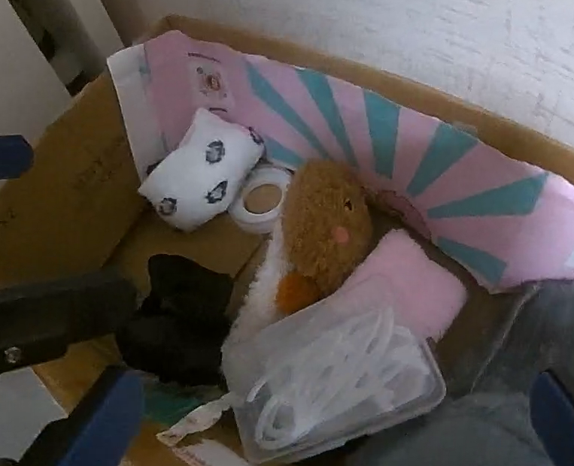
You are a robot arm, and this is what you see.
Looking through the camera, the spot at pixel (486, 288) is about 227 mm away.
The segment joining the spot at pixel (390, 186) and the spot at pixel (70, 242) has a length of 190 mm.
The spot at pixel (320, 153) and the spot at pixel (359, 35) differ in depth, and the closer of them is the spot at pixel (359, 35).
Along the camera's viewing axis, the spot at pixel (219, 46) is 240 mm out.
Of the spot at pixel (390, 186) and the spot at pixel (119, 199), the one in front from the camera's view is the spot at pixel (390, 186).
